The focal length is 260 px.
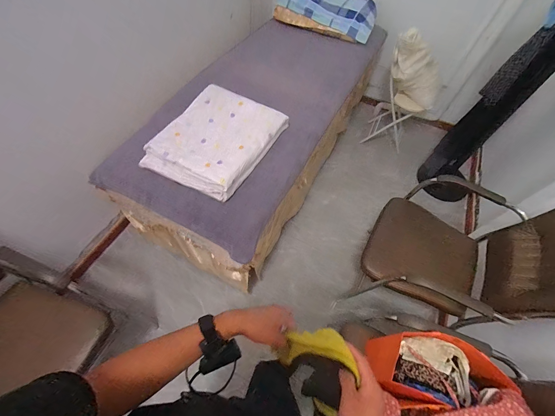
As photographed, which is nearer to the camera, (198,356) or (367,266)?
(198,356)

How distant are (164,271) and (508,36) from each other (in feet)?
8.510

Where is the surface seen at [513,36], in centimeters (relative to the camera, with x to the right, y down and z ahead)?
(143.4, -104.4, 158.8)

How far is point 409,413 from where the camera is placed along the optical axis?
2.204 feet

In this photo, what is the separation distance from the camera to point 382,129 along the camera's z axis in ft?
6.843

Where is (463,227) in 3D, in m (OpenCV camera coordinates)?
(1.304, 0.138, 1.831)

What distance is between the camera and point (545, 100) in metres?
1.413

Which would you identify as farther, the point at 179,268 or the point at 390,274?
the point at 179,268

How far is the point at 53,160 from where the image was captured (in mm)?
919

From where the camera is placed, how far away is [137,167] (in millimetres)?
1036

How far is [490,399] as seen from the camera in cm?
66.5

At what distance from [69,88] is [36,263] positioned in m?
0.745

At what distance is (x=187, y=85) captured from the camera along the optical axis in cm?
141.0

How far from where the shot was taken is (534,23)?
4.909 feet

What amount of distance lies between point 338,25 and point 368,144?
2.889 feet

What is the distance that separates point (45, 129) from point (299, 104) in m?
0.991

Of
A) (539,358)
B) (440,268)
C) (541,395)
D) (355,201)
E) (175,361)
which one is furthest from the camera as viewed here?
(355,201)

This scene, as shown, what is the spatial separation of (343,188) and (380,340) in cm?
131.2

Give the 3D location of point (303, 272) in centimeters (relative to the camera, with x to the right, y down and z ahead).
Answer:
(15.7, 39.3, 159.7)

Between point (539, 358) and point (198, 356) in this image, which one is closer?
point (198, 356)

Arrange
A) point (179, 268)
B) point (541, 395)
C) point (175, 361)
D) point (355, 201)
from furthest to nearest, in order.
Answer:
1. point (355, 201)
2. point (179, 268)
3. point (541, 395)
4. point (175, 361)

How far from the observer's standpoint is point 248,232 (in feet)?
3.131

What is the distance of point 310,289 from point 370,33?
1609 mm
